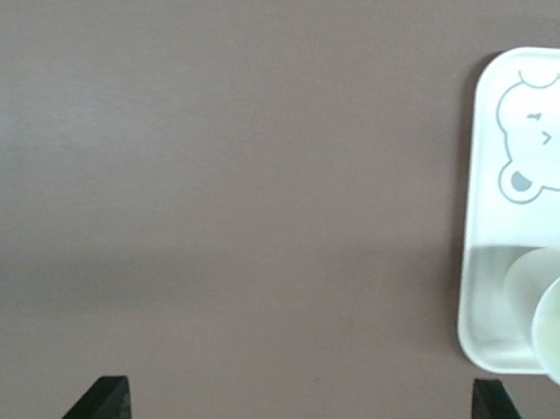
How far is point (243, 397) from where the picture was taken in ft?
1.37

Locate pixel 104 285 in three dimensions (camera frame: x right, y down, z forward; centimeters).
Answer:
(-11.9, 5.2, 41.3)

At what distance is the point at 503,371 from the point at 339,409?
0.12 metres

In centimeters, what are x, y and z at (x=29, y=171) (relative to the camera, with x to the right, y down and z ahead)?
(-16.7, -2.6, 40.5)

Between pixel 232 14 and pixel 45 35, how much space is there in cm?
12.3

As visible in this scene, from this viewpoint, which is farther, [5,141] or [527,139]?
[5,141]

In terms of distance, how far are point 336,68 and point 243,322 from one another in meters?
0.18

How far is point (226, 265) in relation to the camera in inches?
15.95

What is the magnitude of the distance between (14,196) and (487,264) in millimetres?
325

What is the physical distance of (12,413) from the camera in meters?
0.43

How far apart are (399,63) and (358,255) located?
133 millimetres

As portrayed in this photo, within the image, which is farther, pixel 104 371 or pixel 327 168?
pixel 104 371

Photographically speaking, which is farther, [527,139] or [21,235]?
[21,235]

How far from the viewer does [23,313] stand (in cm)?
41.9

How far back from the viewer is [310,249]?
0.40 metres

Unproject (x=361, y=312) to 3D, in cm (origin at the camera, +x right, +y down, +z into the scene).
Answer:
(5.7, 7.1, 40.4)

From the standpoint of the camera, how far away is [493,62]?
0.36m

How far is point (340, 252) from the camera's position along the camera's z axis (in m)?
0.40

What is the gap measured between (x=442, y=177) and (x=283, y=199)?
4.30 inches

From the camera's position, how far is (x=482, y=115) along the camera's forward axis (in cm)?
37.5

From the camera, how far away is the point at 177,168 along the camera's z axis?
1.306 feet
